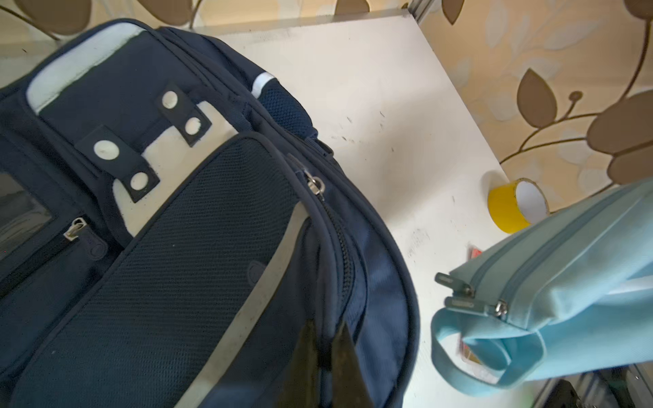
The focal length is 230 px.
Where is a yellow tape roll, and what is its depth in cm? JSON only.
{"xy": [518, 206], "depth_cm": 39.3}
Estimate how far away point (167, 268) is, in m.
0.158
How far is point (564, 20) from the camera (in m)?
0.389
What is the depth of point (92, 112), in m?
0.202
